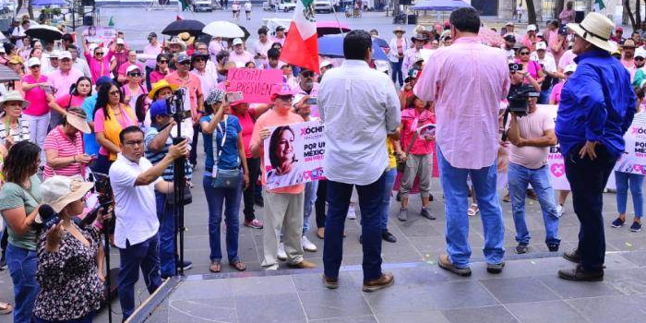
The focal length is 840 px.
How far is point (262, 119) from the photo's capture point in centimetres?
777

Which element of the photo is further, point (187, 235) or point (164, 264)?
point (187, 235)

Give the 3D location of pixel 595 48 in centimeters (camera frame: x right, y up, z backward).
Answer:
(173, 72, -536)

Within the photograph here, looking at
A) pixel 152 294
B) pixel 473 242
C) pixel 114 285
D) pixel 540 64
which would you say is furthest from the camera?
pixel 540 64

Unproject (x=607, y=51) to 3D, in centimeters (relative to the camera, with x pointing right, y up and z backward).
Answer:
(180, 70, -533)

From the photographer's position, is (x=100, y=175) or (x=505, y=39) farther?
(x=505, y=39)

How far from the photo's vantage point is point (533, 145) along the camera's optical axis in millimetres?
7949

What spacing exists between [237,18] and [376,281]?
176 ft

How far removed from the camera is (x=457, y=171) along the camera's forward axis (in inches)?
221

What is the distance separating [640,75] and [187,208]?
22.5 feet

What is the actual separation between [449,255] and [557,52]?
442 inches

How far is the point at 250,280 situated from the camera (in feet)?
19.4

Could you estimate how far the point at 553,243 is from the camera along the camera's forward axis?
8043 millimetres

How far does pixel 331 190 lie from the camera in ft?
18.1

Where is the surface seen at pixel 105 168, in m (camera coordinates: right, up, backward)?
(-2.32, -0.07, -8.86)

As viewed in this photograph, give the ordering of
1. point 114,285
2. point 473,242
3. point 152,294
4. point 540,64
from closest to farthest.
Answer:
point 152,294 → point 114,285 → point 473,242 → point 540,64

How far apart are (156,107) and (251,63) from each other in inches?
223

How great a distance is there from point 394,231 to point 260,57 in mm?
7298

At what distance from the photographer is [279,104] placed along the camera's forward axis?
7697 mm

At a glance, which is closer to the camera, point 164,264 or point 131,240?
point 131,240

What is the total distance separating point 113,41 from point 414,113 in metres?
8.73

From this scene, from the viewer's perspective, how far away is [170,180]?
25.0 feet

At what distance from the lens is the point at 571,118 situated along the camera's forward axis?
210 inches
